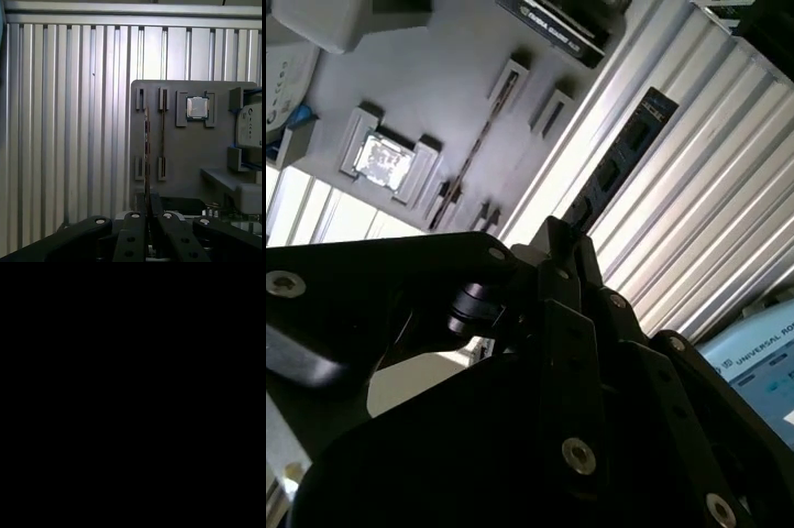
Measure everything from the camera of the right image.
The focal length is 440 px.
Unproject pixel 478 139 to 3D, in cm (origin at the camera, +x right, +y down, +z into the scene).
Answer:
(-3.9, -9.3, 32.8)

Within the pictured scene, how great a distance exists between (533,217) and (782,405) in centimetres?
32.2

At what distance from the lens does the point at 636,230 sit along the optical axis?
0.371m

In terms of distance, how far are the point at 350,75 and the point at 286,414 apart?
0.979 feet

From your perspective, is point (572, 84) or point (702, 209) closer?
point (572, 84)

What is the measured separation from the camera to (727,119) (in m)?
0.321

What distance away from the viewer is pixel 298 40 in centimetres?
26.1

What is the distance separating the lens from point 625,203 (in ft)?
1.175

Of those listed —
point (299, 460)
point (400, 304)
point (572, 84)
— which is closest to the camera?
point (299, 460)

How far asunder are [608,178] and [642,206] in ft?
0.744

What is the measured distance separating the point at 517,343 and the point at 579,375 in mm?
26

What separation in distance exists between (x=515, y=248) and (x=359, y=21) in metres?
0.121

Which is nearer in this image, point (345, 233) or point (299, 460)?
point (299, 460)

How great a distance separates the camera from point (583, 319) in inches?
3.80

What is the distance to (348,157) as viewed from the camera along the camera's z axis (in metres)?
0.326

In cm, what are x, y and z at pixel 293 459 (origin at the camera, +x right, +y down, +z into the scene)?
(-3.4, 2.9, 6.4)

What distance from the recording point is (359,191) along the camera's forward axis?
0.350 meters

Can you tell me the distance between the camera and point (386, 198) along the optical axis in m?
0.352

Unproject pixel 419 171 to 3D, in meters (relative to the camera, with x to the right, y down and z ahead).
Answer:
(-0.083, -0.070, 0.330)

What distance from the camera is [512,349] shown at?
0.338ft

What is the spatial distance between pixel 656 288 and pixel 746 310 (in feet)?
0.276

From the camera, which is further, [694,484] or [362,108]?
[362,108]

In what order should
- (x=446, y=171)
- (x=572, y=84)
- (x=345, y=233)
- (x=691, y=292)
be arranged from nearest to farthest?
(x=572, y=84), (x=446, y=171), (x=345, y=233), (x=691, y=292)
